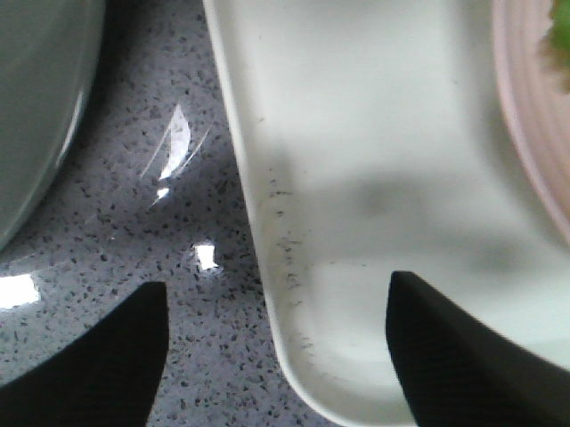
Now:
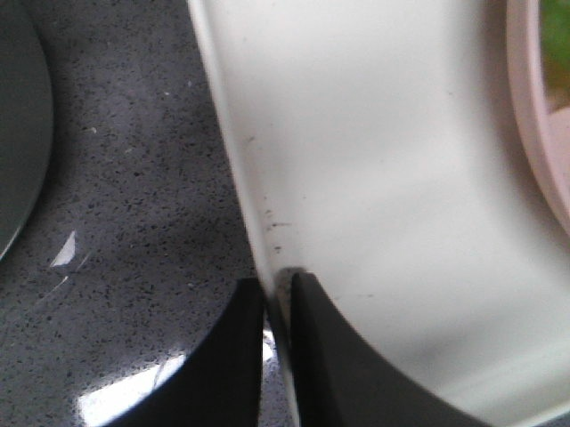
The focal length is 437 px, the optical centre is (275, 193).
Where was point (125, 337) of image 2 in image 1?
[218, 339]
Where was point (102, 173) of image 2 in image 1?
[198, 72]
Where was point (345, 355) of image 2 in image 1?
on the gripper
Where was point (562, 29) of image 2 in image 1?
out of view
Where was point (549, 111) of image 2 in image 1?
out of view
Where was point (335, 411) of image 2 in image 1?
on the gripper
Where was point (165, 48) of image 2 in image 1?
out of view
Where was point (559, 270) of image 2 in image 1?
out of view
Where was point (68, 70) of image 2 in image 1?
out of view
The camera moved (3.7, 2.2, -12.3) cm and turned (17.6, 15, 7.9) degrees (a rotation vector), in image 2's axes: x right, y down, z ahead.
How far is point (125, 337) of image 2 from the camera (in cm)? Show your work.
Same point in image 1: (218, 339)
Lens distortion: small
Corrected for the turn = (218, 339) rotated by (-17.6, -15, -7.9) degrees = (109, 549)
Parallax in y = 549 - 337 = 212 px
Pixels from centre = 549 - 193 = 356 px
Depth = (focal length * move down - pixels from centre * move ahead) / parallax = (437 * 2.2 - 356 * (-12.3)) / 212 = (961.4 - (-4378.8)) / 212 = 5340.2 / 212 = 25.2 cm
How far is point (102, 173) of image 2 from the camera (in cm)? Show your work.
Same point in image 1: (198, 72)
Lens distortion: small
Corrected for the turn = (198, 72) rotated by (-17.6, -15, -7.9) degrees = (68, 226)
Parallax in y = 226 - 173 = 53 px
Pixels from centre = 226 - 193 = 33 px
Depth = (focal length * move down - pixels from centre * move ahead) / parallax = (437 * 2.2 - 33 * (-12.3)) / 53 = (961.4 - (-405.9)) / 53 = 1367.3 / 53 = 25.8 cm
